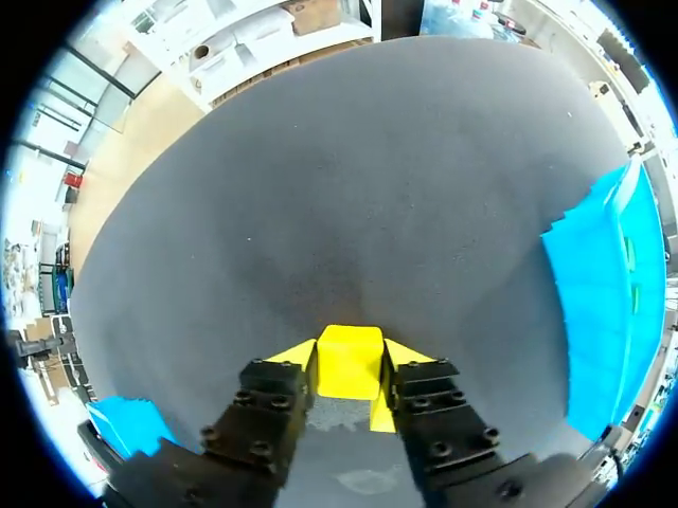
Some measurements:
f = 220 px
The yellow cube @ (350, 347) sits 9.8 centimeters from the camera.
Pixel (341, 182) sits 13.3 centimeters from the camera.
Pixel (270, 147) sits 13.8 centimeters from the camera.
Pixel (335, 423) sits 12.3 centimeters from the camera.
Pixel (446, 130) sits 13.1 centimeters from the camera.
